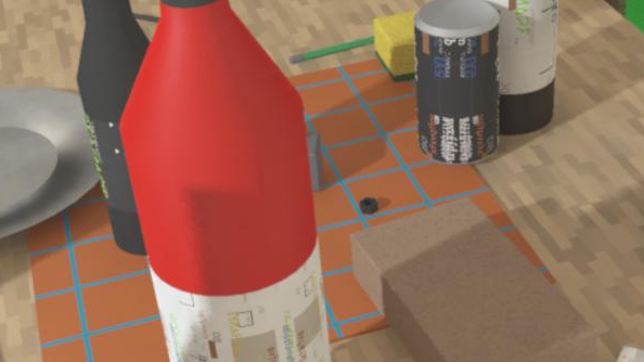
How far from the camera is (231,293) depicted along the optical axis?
0.545 metres

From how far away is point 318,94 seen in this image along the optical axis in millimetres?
1008

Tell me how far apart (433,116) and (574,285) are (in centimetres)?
18.6

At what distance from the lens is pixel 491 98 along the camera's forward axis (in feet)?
2.843

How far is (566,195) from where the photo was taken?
85.4 centimetres

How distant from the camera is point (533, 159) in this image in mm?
898

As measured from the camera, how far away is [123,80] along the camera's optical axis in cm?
75.2

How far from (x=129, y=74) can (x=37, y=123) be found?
26.9 cm

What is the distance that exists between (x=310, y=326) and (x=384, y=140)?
373mm

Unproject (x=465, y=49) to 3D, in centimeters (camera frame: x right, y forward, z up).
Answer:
(10.8, 83.1, 9.9)

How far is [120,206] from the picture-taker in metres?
0.810

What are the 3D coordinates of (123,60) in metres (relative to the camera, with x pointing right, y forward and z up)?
(-0.132, 0.749, 0.080)

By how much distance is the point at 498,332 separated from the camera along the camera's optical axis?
2.208 ft

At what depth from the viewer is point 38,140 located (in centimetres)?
97.3

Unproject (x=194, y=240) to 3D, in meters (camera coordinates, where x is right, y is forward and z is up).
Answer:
(-0.060, 0.529, -0.028)
